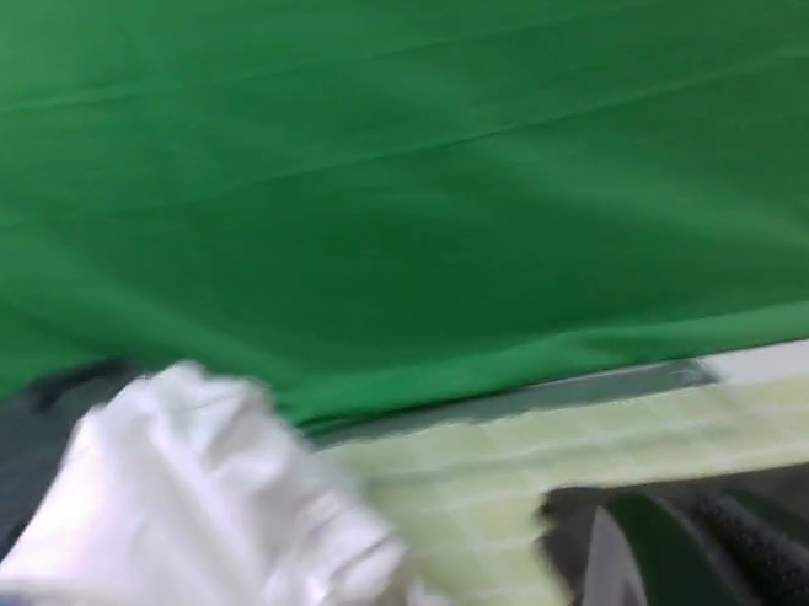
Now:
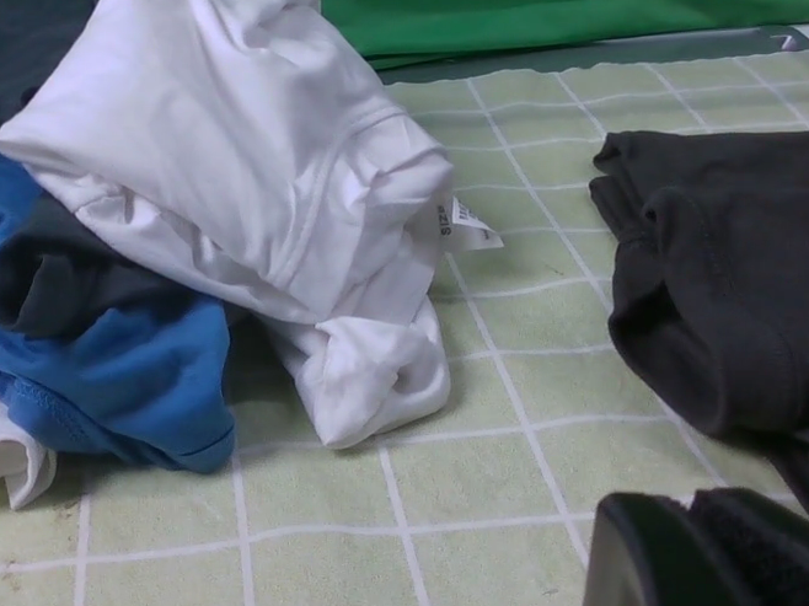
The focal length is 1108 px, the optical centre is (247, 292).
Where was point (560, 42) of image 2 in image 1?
[489, 390]
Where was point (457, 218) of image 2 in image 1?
[416, 604]
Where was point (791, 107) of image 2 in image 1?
[701, 444]
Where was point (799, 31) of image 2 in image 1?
[700, 364]
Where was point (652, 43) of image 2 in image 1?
[571, 385]
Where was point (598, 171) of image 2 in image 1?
[541, 526]
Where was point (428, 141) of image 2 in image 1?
[381, 527]
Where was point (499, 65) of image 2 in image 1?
[438, 417]
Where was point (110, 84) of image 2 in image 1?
[92, 519]
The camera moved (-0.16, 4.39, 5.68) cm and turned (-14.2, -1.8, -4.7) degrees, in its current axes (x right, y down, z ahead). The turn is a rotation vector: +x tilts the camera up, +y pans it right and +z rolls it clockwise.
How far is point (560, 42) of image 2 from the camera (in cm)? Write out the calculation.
Same point in image 1: (489, 390)
Lens distortion: small
Corrected for the turn = (489, 390) rotated by (14.2, 1.8, 4.7) degrees = (530, 135)
Shift in y = 135 − 42 = 93 px
Pixels from centre = 135 − 292 = -157 px
Depth = (focal length × move down − pixels from centre × move ahead) / shift = (1108 × 4.39 − (-157) × 5.68) / 93 = (4864.12 − (-891.76)) / 93 = 5755.88 / 93 = 61.9 cm
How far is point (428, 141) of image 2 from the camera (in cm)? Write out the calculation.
Same point in image 1: (381, 527)
Lens distortion: small
Corrected for the turn = (381, 527) rotated by (14.2, 1.8, 4.7) degrees = (405, 261)
Shift in y = 261 − 141 = 120 px
Pixels from centre = 261 − 292 = -31 px
Depth = (focal length × move down − pixels from centre × move ahead) / shift = (1108 × 4.39 − (-31) × 5.68) / 120 = (4864.12 − (-176.08)) / 120 = 5040.2 / 120 = 42.0 cm
